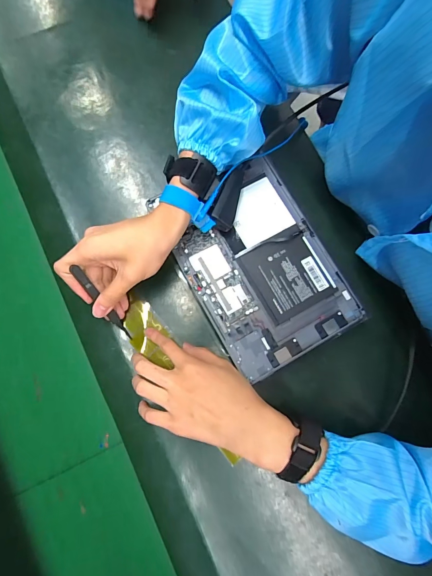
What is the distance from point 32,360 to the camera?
0.394 m

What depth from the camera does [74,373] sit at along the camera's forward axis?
15.38 inches

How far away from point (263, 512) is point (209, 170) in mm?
393

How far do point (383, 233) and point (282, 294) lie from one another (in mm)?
140

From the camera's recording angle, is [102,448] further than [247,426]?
Yes

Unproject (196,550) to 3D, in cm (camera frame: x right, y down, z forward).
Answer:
(-2.2, 29.6, 35.7)

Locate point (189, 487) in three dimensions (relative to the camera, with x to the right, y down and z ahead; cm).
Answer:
(-3.1, 22.7, 36.0)

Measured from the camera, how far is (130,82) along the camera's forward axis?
0.457m

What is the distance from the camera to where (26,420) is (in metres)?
0.385

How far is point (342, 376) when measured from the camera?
1.275ft

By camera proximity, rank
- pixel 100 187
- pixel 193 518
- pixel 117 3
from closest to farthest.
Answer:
pixel 193 518 → pixel 100 187 → pixel 117 3

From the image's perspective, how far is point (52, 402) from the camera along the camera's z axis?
1.269 feet

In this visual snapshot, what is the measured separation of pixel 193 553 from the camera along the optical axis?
0.355 metres

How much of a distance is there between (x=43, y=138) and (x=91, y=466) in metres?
0.429

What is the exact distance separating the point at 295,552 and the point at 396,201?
40.6 centimetres

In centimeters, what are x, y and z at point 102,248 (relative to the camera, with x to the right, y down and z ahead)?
(-11.0, -3.9, 30.8)

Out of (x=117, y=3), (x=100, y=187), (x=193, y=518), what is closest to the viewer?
(x=193, y=518)

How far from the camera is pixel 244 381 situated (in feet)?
1.081

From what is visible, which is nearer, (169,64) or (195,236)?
(195,236)

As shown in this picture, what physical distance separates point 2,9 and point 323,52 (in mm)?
496

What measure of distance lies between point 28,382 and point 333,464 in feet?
1.174

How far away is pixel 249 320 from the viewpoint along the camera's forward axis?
0.376m

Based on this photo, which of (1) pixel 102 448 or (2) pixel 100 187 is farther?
(2) pixel 100 187
